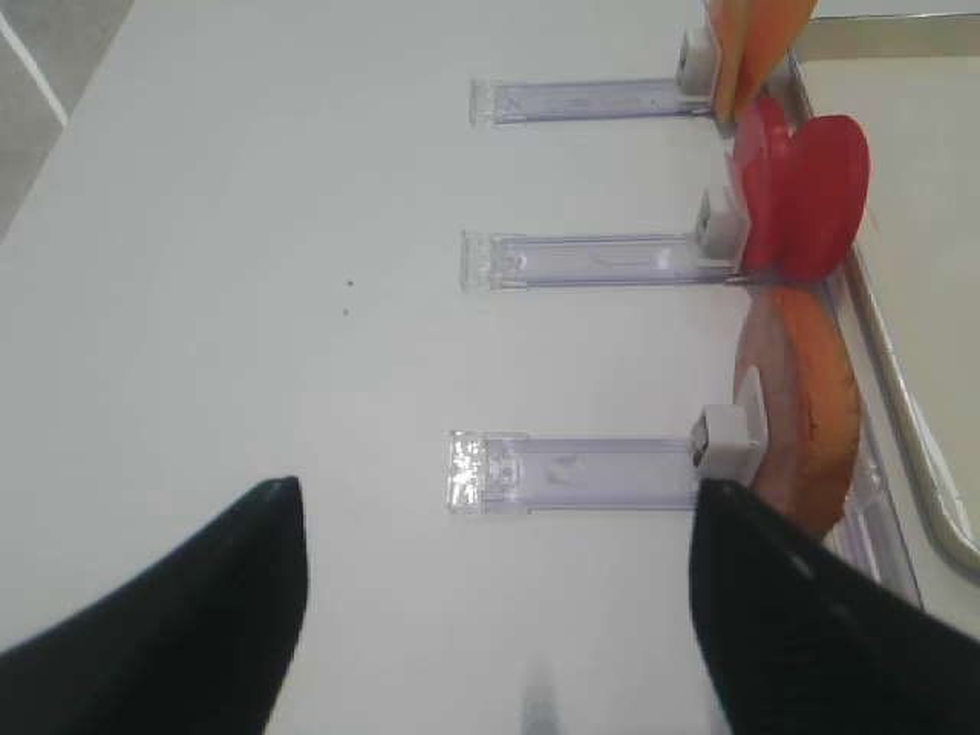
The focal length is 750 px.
Q: need to line the fingers up with the tomato slices at (x=803, y=192), which way, left or right?
A: Hmm, right.
Q: What's the camera's distance to the tomato slices at (x=803, y=192) in cm?
A: Its depth is about 34.4 centimeters.
Q: Along the gripper's own up/down axis, how far is the tomato slices at (x=803, y=192) from the gripper's pointing line in cm?
A: That's 0.4 centimeters up, gripper frame.
